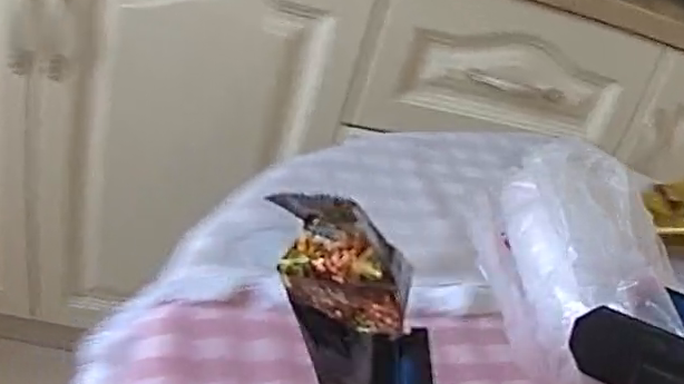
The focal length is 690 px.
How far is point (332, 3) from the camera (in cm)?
77.7
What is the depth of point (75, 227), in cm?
89.5
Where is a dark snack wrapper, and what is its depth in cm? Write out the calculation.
Position in the image: (344, 282)
Edge pixels: (292, 305), (409, 266)
Span in the image = √((409 − 292)² + (305 − 266)²) = 123 px
Actual span ≈ 2.5 cm
Distance = focal length × actual span / span in the image = 690 × 2.5 / 123 = 14.0 cm
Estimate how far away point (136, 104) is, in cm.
81.0
